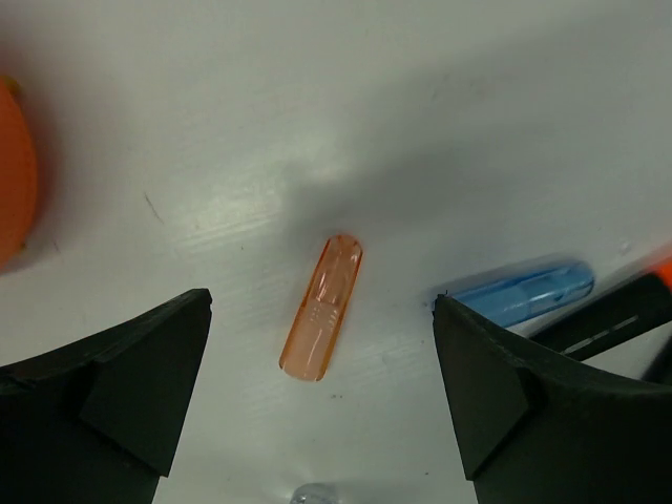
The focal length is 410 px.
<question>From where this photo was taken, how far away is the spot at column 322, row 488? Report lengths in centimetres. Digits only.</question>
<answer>26.1</answer>
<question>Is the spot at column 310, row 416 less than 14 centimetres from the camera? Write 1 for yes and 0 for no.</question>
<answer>0</answer>
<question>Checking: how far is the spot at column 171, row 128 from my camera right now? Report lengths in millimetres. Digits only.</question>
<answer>218</answer>
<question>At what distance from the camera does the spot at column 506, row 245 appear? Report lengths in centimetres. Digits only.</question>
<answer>22.0</answer>
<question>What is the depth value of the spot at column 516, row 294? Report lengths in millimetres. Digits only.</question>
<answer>213</answer>
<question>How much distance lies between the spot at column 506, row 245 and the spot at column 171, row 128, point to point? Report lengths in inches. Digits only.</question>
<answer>7.4</answer>
